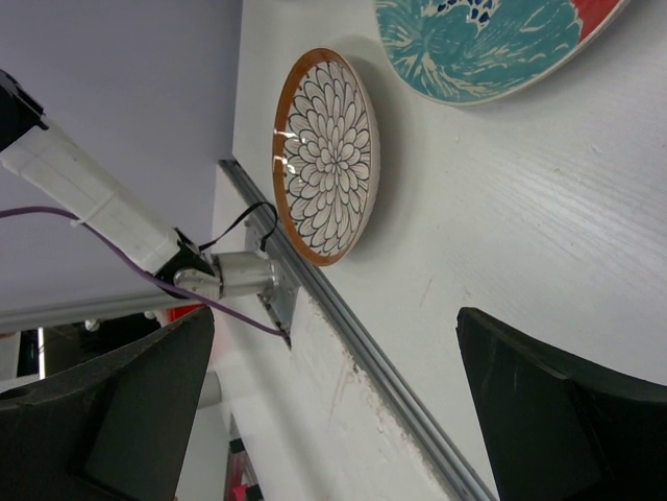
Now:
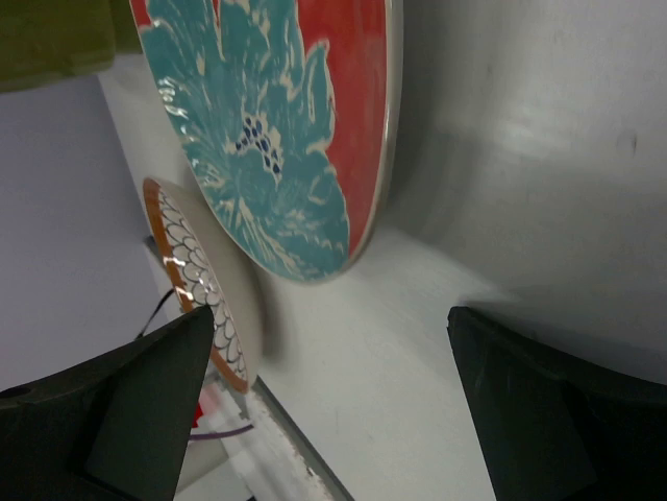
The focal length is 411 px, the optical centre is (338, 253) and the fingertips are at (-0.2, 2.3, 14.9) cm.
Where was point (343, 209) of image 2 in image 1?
[573, 16]
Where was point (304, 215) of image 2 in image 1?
[508, 47]
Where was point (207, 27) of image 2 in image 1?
out of view
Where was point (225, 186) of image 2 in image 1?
[411, 44]
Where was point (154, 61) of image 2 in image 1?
out of view
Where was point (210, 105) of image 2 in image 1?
out of view
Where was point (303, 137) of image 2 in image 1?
out of view
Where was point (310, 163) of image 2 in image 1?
out of view
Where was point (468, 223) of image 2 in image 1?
out of view
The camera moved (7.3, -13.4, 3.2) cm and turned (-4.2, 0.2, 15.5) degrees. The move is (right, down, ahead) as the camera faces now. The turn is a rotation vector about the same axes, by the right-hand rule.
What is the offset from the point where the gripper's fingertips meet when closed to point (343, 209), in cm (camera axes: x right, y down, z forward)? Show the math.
Match in image 1: (573, 16)
Lens distortion: small
Without the rotation = (573, 16) rotated by (4.2, -0.2, -15.5) degrees = (504, -83)
Disparity in y = -83 - 209 = -292 px
Pixels from centre = -83 - 253 = -336 px
Depth = (focal length · move down - pixels from centre · move ahead) / disparity = (411 · (-13.4) - (-336) · 3.2) / (-292) = (-5507.4 - (-1075.2)) / (-292) = -4432.2 / (-292) = 15.2 cm
Right of the camera = (x - centre x) · depth / focal length = (343 - 338) · 15.2 / 411 = 0.2 cm
Down from the camera = (y - centre y) · depth / focal length = (209 - 253) · 15.2 / 411 = -1.6 cm
Offset = (right, down, depth) - fingertips = (0.2, -1.6, 15.2) - (-0.2, 2.3, 14.9) = (0.4, -3.9, 0.3) cm
Between the fingers? no
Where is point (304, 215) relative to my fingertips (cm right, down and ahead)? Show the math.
Match in image 1: (508, 47)
Lens distortion: small
Without the rotation = (508, 47) rotated by (4.2, -0.2, -15.5) degrees = (446, -32)
Disparity in y = -32 - 215 = -247 px
Pixels from centre = -32 - 253 = -285 px
Depth = (focal length · move down - pixels from centre · move ahead) / disparity = (411 · (-13.4) - (-285) · 3.2) / (-247) = (-5507.4 - (-912)) / (-247) = -4595.4 / (-247) = 18.6 cm
Right of the camera = (x - centre x) · depth / focal length = (304 - 338) · 18.6 / 411 = -1.5 cm
Down from the camera = (y - centre y) · depth / focal length = (215 - 253) · 18.6 / 411 = -1.7 cm
Offset = (right, down, depth) - fingertips = (-1.5, -1.7, 18.6) - (-0.2, 2.3, 14.9) = (-1.3, -4.0, 3.7) cm
Between the fingers? no
